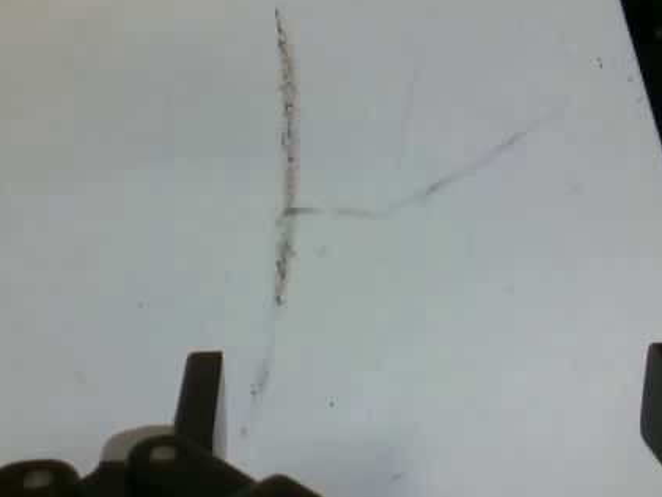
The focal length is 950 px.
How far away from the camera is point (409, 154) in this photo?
31.2cm

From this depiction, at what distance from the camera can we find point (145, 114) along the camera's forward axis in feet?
0.991

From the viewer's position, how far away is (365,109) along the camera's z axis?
31.4 centimetres

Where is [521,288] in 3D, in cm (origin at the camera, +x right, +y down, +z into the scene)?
(6.0, 1.3, 30.6)

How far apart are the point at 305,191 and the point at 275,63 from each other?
0.044m

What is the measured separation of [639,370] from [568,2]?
0.127 meters

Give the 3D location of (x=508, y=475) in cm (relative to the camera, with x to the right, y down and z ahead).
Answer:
(5.3, 6.9, 29.0)

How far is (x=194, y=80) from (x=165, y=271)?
6.4cm

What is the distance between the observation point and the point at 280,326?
0.956ft

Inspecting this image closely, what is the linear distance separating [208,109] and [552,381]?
0.454ft

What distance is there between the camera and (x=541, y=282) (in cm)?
30.7

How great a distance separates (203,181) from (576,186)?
0.398 feet

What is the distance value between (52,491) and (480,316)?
0.648 feet

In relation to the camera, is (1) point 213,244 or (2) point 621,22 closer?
(1) point 213,244

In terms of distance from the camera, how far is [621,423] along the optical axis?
0.983ft

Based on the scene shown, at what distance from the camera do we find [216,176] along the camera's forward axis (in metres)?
0.300

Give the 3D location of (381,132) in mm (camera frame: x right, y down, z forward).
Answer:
(16, -38, 312)

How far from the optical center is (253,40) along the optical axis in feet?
1.030

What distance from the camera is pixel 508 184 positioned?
31.4 centimetres

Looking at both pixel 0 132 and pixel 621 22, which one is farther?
pixel 621 22
